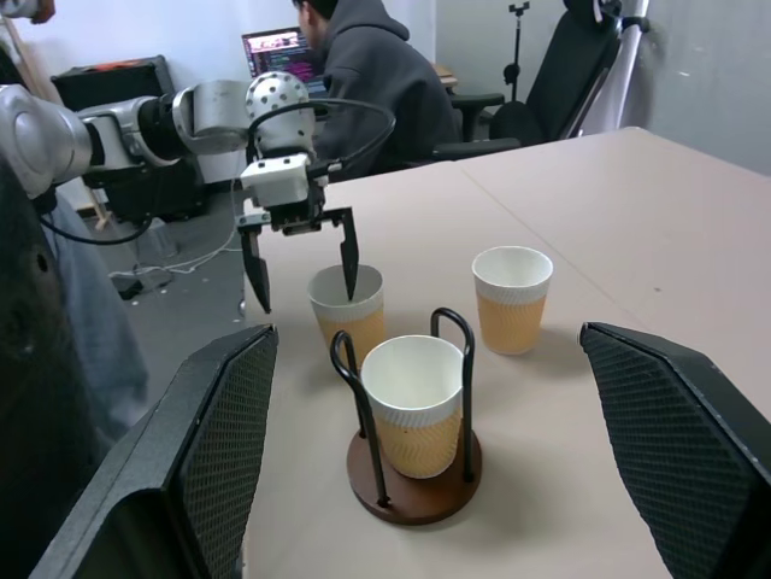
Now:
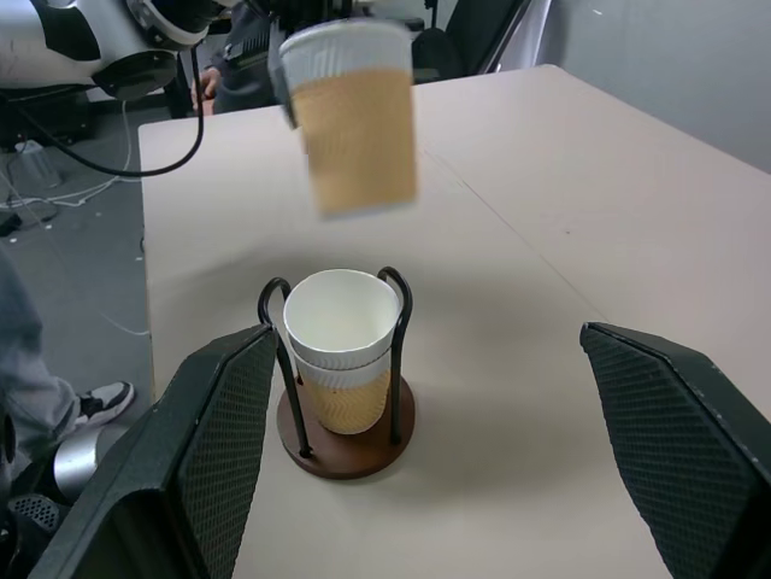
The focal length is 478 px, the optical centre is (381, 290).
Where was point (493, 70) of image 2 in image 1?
[575, 135]
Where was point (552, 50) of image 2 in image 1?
[636, 113]
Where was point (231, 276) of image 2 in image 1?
[318, 327]
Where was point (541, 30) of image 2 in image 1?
[623, 96]
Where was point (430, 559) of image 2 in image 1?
out of view
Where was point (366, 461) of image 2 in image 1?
[439, 507]
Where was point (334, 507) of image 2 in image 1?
[405, 550]
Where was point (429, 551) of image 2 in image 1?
out of view
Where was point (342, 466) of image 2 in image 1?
[416, 511]
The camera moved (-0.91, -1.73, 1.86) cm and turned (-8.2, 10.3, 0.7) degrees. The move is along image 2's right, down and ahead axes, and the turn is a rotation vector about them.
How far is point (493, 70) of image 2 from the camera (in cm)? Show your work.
Same point in image 1: (575, 135)
Lens distortion: small
Corrected for the turn = (575, 135) rotated by (8.2, -10.3, -0.7) degrees = (486, 64)
Parallax in x = 486 - 493 = -7 px, too small to triangulate
Estimated depth ≈ 112.8 cm
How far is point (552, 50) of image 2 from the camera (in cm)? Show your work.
Same point in image 1: (636, 113)
Lens distortion: small
Corrected for the turn = (636, 113) rotated by (8.2, -10.3, -0.7) degrees = (544, 45)
Parallax in x = 544 - 552 = -8 px, too small to triangulate
Estimated depth ≈ 111.3 cm
